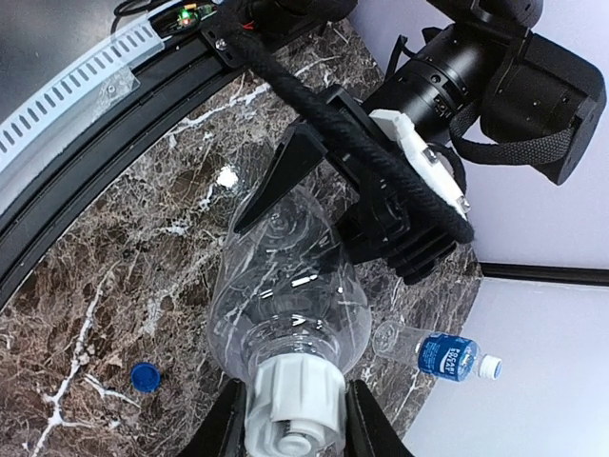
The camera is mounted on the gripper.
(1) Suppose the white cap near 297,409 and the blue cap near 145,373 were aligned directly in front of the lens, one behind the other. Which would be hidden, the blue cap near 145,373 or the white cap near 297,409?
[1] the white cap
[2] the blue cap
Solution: 2
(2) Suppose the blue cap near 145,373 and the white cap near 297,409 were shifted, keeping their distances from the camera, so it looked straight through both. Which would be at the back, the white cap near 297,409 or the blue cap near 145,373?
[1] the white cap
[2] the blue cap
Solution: 2
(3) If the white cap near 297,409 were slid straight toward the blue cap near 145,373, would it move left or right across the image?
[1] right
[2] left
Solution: 2
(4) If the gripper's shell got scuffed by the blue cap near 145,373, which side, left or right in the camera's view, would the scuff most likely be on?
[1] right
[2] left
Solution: 2
